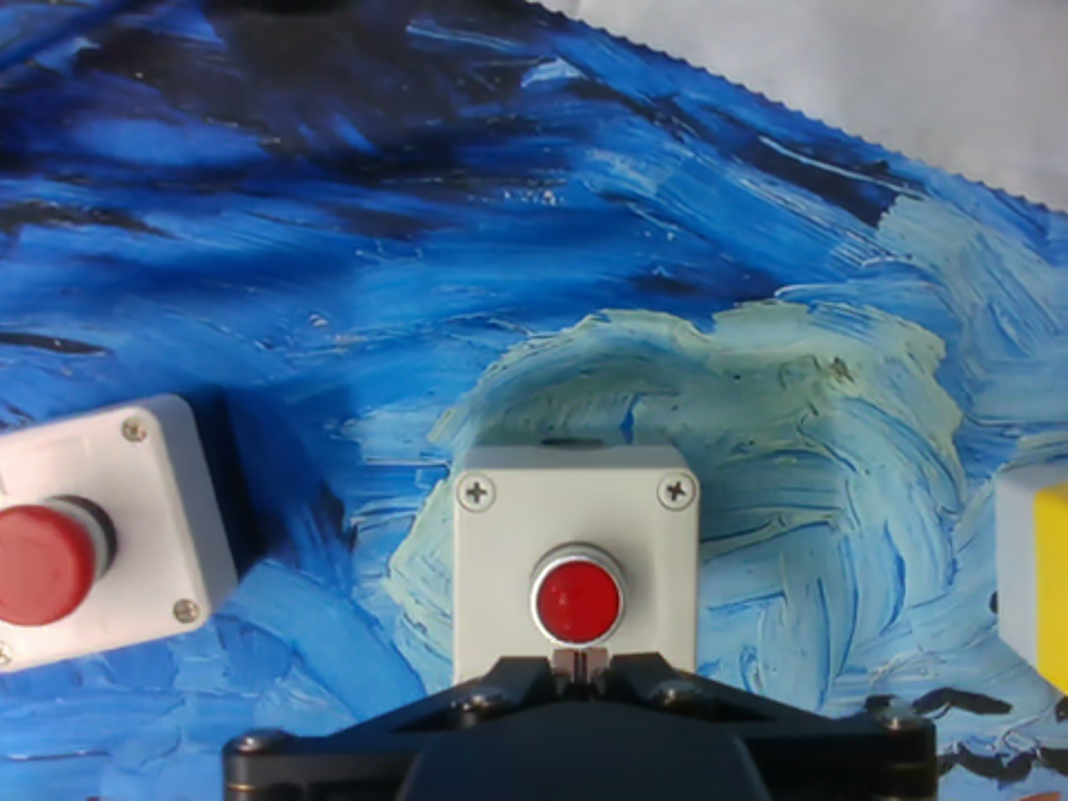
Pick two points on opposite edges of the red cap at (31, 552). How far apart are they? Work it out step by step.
True span ~ 3.3 cm
Edge pixels: (31, 506), (31, 624)
Apparent span = 624 - 506 = 118 px
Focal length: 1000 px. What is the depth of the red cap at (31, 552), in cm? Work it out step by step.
Depth = focal length * true span / apparent span = 1000 * 3.3 / 118 = 28.0 cm
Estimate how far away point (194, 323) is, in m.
0.36
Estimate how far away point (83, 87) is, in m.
0.35
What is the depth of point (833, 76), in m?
0.36
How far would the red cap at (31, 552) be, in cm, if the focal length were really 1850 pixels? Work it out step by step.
Depth = focal length * true span / apparent span = 1850 * 3.3 / 118 = 51.7 cm
